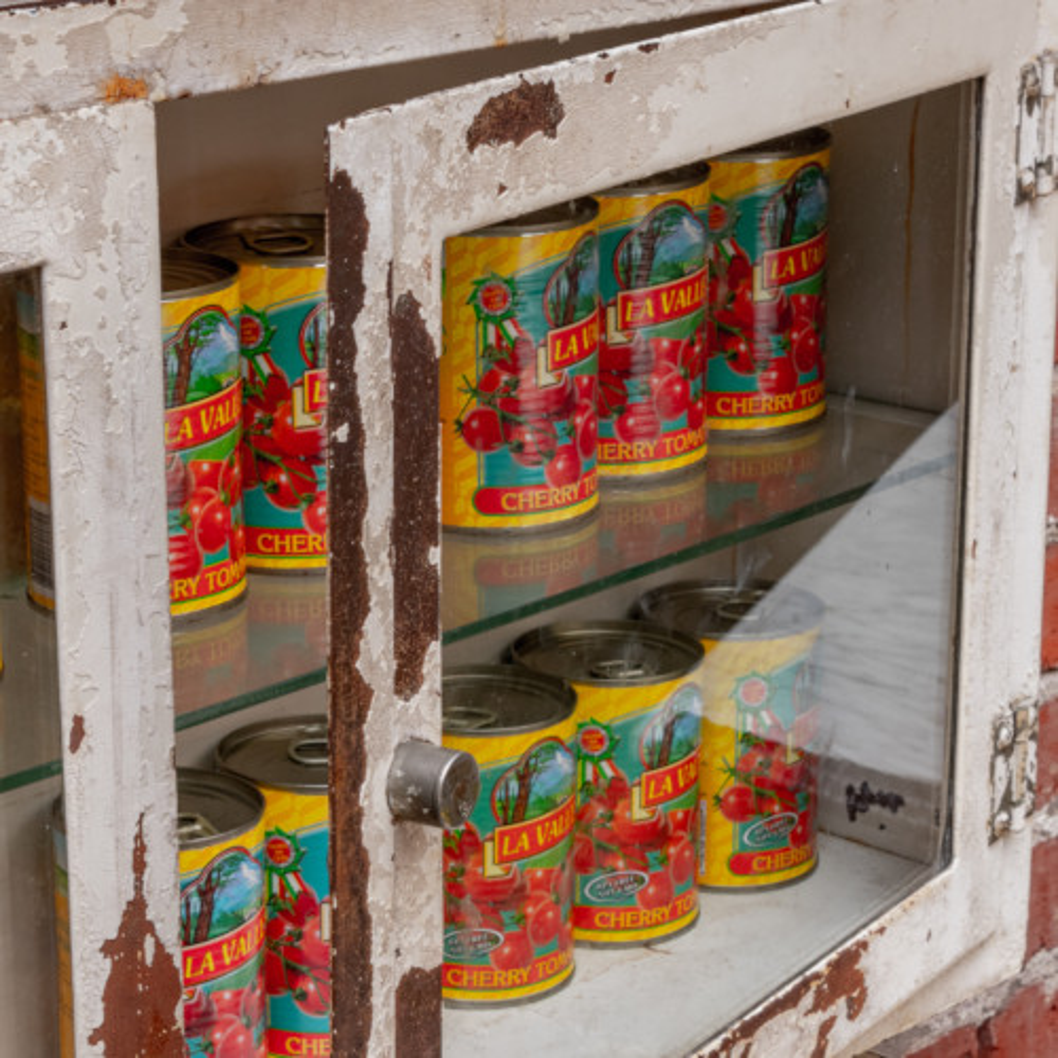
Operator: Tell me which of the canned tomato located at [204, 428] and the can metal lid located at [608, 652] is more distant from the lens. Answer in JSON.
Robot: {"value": "can metal lid"}
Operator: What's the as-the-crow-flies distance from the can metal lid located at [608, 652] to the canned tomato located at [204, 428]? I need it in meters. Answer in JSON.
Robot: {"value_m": 0.218}
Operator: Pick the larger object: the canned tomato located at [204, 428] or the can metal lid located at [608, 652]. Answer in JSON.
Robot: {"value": "canned tomato"}
